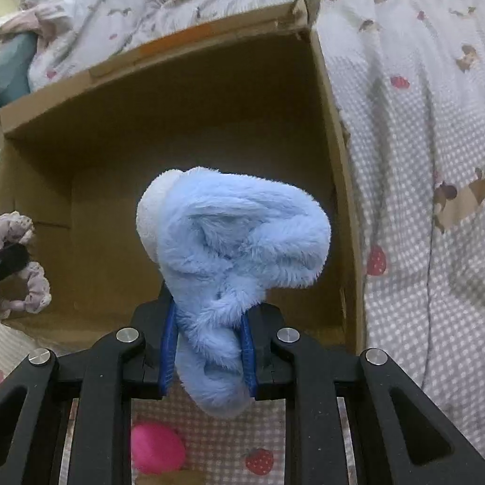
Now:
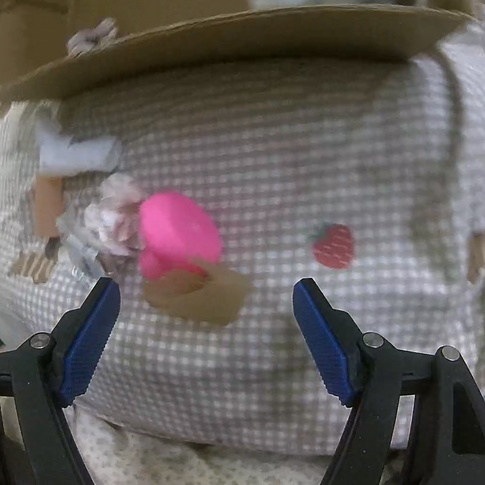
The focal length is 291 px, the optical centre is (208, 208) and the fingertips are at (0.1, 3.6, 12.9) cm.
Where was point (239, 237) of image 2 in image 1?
[197, 450]
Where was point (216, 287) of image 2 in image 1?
out of view
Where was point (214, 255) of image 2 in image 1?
[178, 463]
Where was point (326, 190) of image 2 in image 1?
[256, 430]
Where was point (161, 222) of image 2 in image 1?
[144, 444]
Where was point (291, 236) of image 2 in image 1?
[231, 454]
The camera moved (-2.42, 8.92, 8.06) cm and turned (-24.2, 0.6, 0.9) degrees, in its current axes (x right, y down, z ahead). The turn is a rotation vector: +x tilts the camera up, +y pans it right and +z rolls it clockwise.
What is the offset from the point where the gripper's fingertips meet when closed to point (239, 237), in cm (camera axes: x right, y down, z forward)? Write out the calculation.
Match in image 1: (197, 450)
Lens distortion: too large to triangulate
Depth by eye ≈ 15.2 cm
Right of the camera = (x − centre x) × depth / focal length = (239 − 208) × 15.2 / 291 = 1.6 cm
Down from the camera = (y − centre y) × depth / focal length = (237 − 208) × 15.2 / 291 = 1.5 cm
From the fingertips = (right, down, depth) − fingertips = (1.6, 1.5, 15.2) − (0.1, 3.6, 12.9) = (1.5, -2.1, 2.3) cm
If I closed now, would that point be between the fingertips? no
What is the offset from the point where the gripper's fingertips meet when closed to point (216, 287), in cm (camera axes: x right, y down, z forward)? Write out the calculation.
Match in image 1: out of view, so can't triangulate
Depth by eye ≈ 12.3 cm
Right of the camera ≈ 0.3 cm
Down from the camera ≈ 3.5 cm
From the fingertips = (right, down, depth) − fingertips = (0.3, 3.5, 12.3) − (0.1, 3.6, 12.9) = (0.2, -0.1, -0.6) cm
If I closed now, would that point be between the fingertips? yes
